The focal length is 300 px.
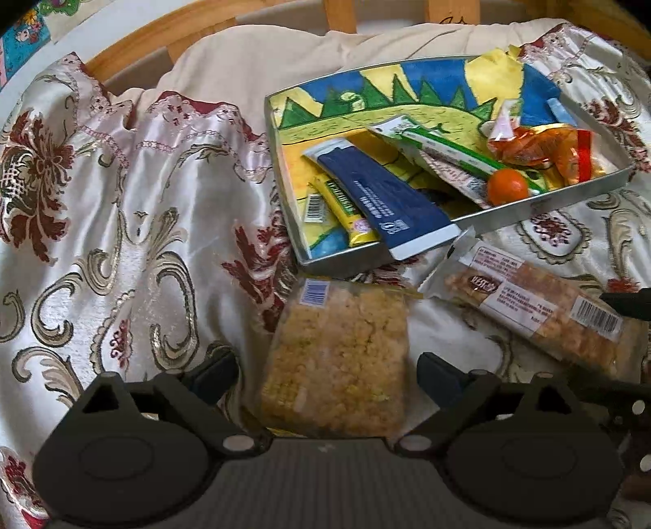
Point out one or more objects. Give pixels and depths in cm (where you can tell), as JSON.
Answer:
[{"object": "blue packet", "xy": [378, 195], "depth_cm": 19.3}, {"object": "yellow bar", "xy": [346, 207], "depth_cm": 20.3}, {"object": "orange wrapper", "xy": [541, 150], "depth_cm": 19.6}, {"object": "metal tray", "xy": [529, 207], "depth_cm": 18.6}, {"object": "orange ball", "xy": [507, 187], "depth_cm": 18.6}, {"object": "clear wrapper", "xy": [529, 309]}]

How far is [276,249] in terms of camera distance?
8.87 inches

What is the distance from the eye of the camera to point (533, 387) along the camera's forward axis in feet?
0.253

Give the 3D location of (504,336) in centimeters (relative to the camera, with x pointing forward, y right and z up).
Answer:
(15.8, 10.8, -3.2)

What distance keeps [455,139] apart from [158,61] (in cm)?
46.6

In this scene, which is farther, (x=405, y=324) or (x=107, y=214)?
(x=107, y=214)

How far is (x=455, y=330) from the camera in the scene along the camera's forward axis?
0.174 meters

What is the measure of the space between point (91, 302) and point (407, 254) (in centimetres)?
25.1

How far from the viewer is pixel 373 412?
135 mm

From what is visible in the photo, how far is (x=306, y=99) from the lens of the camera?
0.312 m

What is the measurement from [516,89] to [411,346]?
1.226ft

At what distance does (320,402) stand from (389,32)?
1.667ft

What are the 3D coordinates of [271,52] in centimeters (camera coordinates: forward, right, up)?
(33.4, -7.9, 33.1)

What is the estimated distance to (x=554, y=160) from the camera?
0.195 m

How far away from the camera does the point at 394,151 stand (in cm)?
26.4

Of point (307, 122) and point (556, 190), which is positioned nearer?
point (556, 190)

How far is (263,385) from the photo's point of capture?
0.143 meters

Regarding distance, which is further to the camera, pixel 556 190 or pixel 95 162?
pixel 95 162
